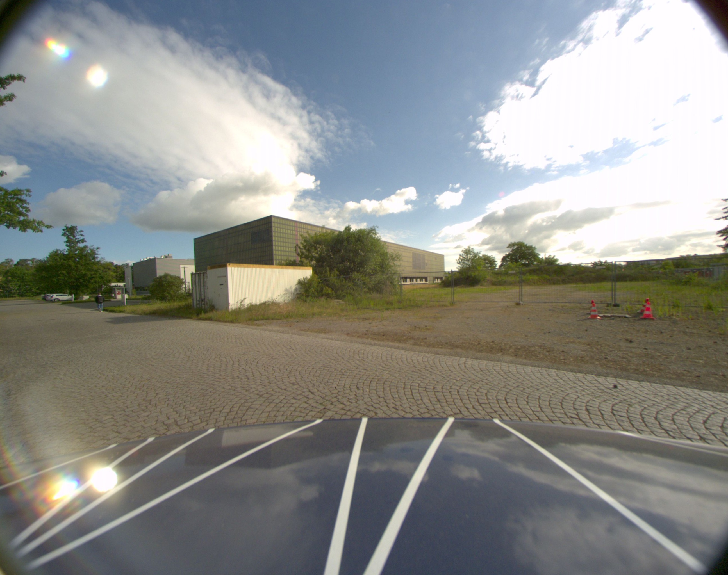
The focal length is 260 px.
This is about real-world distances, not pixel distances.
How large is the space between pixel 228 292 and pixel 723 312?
2126 cm

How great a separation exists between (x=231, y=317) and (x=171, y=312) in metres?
6.97

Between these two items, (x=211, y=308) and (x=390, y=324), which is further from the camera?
(x=211, y=308)

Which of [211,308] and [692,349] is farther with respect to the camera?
[211,308]

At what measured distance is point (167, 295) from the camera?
25192 mm

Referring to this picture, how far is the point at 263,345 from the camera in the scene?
7.14 metres

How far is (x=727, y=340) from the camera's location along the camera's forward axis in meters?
6.02

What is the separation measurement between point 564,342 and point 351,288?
16.1 metres

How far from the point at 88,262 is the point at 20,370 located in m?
59.2

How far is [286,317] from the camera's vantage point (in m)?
12.2

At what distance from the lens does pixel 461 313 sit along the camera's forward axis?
12.3 m

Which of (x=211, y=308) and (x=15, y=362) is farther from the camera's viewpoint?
(x=211, y=308)

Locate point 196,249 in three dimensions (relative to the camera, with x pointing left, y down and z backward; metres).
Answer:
(29.60, -7.15, -44.84)

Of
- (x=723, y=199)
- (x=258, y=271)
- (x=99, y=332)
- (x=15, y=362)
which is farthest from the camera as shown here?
(x=723, y=199)

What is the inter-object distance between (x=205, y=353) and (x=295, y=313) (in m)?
6.50

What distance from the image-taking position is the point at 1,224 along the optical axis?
8.30 meters

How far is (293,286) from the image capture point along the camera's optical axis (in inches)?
674

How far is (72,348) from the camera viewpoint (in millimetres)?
7777

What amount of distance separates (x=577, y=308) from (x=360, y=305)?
10.5 m

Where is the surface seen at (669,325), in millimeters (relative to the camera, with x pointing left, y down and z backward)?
(-9133, 1050, -7683)

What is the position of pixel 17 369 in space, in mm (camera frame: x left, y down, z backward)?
(8057, 1822, -5926)

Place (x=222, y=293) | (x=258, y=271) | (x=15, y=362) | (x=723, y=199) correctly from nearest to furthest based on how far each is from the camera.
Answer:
(x=15, y=362), (x=222, y=293), (x=258, y=271), (x=723, y=199)

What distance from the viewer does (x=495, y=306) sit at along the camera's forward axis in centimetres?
1429
